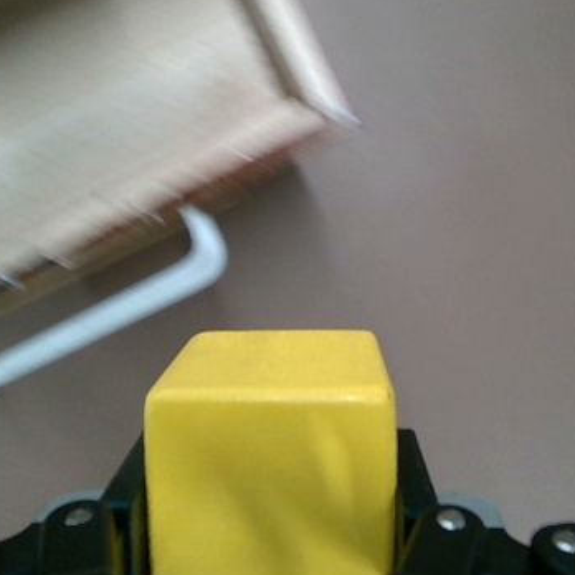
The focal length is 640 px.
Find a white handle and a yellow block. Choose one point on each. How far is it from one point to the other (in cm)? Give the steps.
White handle: at (202, 265), depth: about 33.9 cm
Yellow block: at (268, 425), depth: about 12.9 cm
Difference across the image: about 5.8 cm
Depth difference = 33.9 - 12.9 = 21.0 cm
Straight-line distance = sqrt(difference across the image^2 + depth difference^2) = sqrt(5.8^2 + 21.0^2) = 21.8 cm
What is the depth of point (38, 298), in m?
0.441
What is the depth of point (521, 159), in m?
0.468
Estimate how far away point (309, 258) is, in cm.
45.9
